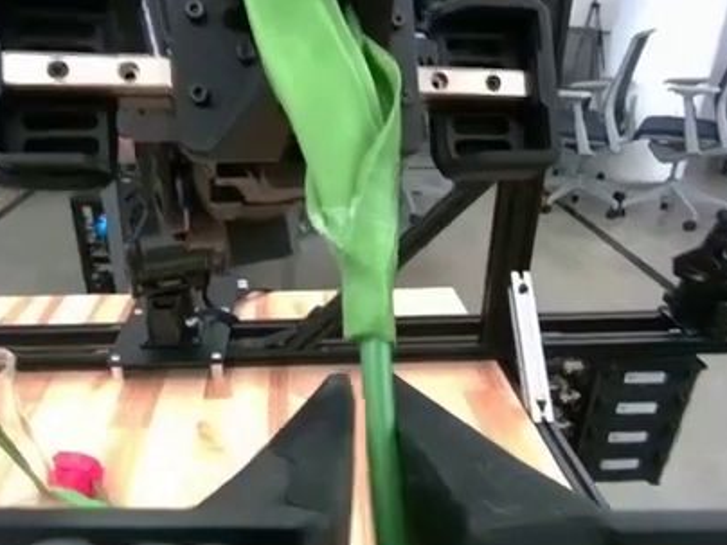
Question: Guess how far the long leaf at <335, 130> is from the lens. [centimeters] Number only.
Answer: 10.4

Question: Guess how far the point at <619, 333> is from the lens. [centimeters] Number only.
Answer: 68.5

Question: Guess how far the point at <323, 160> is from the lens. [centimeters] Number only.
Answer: 10.3

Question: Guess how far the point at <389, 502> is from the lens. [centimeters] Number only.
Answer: 8.2

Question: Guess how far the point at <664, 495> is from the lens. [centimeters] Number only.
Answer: 161.3

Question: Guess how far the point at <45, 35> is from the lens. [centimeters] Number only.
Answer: 16.5

